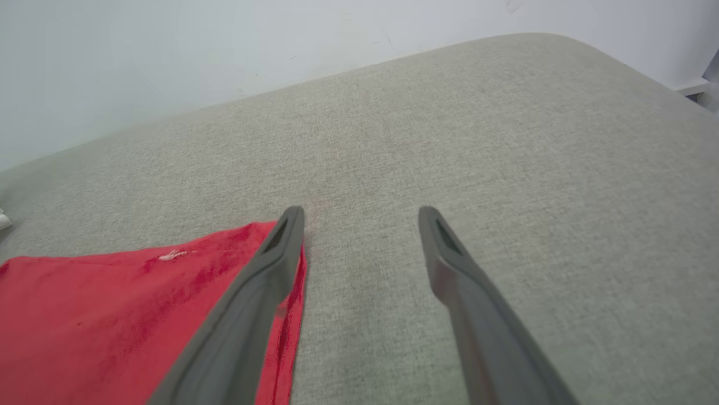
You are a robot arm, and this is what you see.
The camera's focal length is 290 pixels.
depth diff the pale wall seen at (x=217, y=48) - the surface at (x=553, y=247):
307 mm
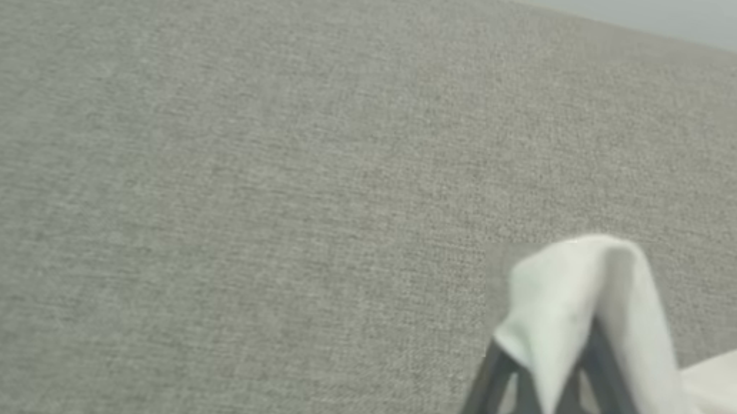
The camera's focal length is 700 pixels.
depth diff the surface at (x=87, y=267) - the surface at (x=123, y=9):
-110 mm
